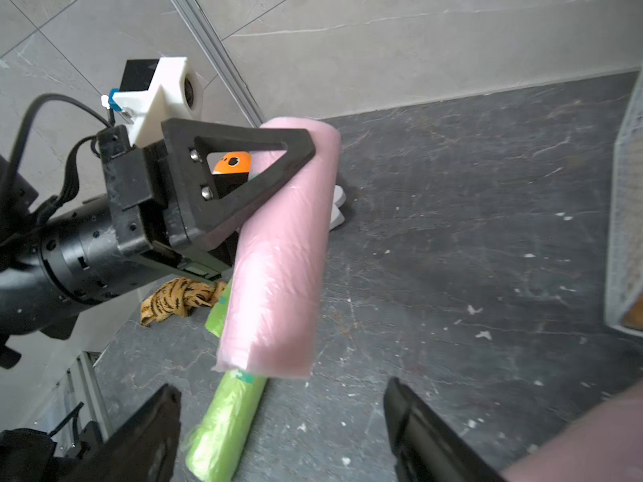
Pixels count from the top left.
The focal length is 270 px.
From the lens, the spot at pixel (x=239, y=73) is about 714mm away.
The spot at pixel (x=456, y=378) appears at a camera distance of 260mm.
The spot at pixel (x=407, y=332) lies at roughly 298mm from the camera.
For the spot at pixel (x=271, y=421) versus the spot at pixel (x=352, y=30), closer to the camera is the spot at pixel (x=271, y=421).
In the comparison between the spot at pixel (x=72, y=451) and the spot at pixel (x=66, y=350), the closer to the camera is the spot at pixel (x=72, y=451).
